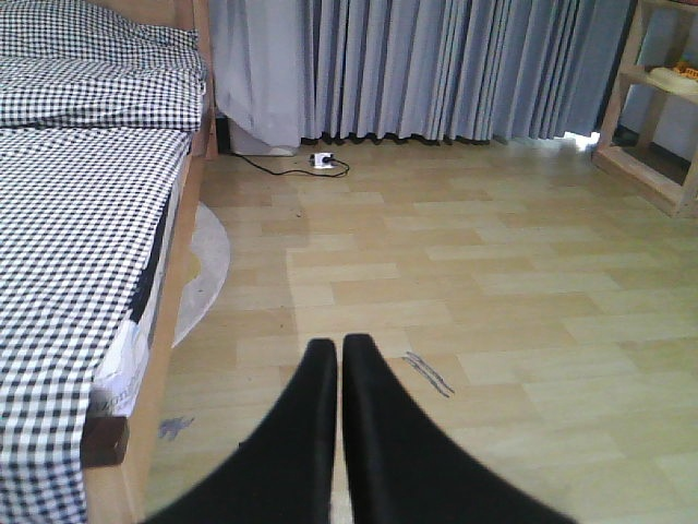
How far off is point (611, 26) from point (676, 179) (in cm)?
88.7

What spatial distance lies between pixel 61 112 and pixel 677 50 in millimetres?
2687

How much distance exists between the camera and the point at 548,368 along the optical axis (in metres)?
1.507

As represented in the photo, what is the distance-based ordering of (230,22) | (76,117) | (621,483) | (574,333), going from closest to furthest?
(621,483) → (76,117) → (574,333) → (230,22)

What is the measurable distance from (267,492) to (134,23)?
8.395 ft

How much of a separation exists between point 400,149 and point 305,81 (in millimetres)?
636

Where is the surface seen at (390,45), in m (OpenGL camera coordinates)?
(0.268, 0.975, -2.728)

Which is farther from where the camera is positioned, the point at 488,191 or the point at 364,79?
the point at 364,79

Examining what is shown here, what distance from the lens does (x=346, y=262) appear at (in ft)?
6.306

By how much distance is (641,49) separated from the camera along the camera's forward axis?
103.81 inches

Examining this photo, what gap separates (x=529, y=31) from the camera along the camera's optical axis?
2.804 m

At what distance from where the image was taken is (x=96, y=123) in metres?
1.529

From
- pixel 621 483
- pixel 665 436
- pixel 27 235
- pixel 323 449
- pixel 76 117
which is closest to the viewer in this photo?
pixel 323 449

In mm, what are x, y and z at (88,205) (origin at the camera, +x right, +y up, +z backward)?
(-509, 69, -1115)

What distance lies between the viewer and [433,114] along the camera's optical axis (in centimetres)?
292.6

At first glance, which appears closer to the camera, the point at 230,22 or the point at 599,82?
the point at 230,22

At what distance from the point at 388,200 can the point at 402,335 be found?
92.1 centimetres

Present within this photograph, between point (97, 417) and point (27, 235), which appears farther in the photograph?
point (27, 235)

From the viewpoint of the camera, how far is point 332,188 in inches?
97.14

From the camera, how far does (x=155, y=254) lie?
1031 mm

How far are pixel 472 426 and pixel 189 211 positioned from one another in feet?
3.068

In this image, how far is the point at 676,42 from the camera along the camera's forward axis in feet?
8.525

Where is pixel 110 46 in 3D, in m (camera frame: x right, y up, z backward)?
(-0.874, 0.744, -2.099)
